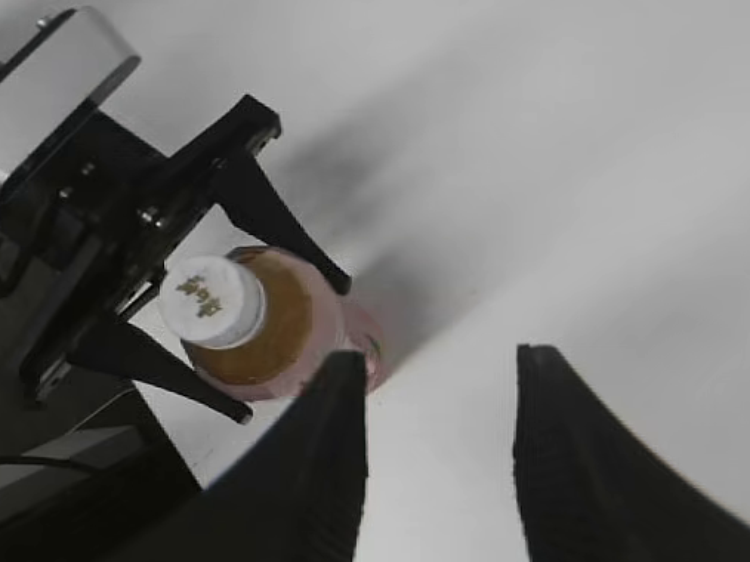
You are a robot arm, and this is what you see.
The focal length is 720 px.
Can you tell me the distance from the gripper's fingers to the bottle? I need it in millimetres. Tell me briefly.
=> 163 millimetres away.
